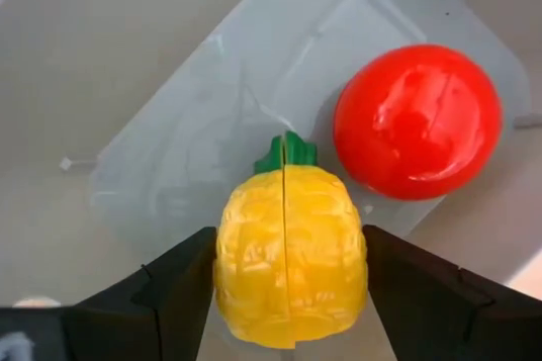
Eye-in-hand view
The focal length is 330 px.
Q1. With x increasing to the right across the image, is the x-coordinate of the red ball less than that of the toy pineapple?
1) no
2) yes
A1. 1)

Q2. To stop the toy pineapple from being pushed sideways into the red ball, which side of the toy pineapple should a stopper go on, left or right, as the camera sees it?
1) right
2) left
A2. 1)

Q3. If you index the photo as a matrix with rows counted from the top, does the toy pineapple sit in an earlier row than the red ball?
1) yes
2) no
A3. 2)

